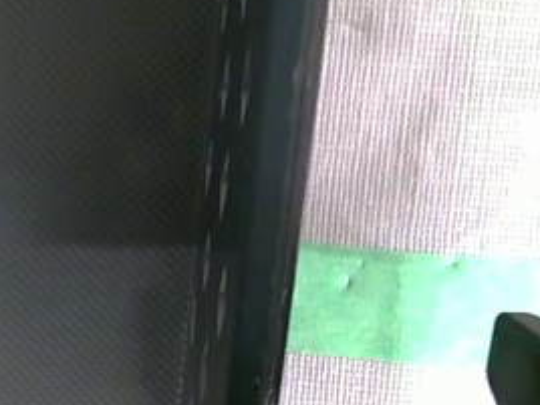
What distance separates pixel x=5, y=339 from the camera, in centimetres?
12.8
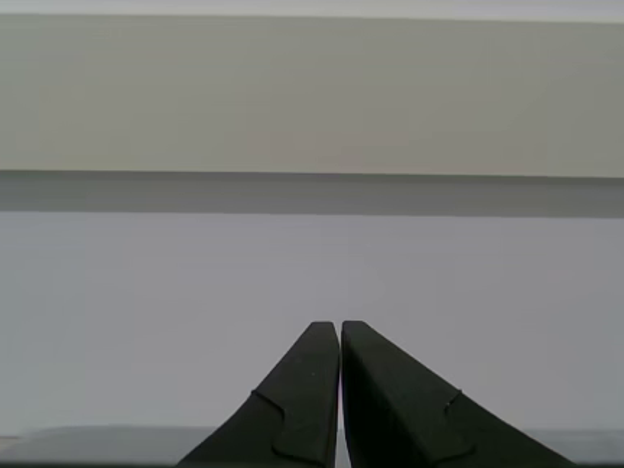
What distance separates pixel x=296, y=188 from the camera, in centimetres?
50.7
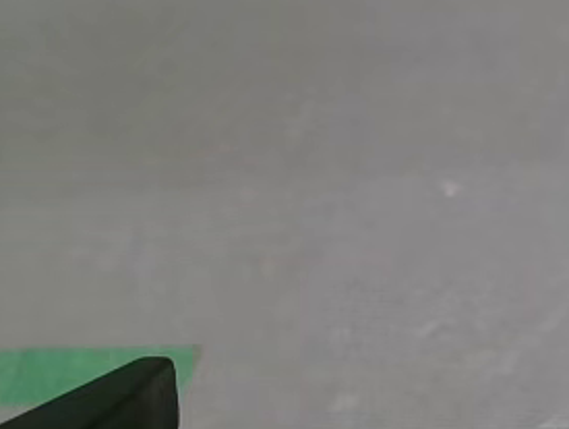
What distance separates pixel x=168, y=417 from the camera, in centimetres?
10.7
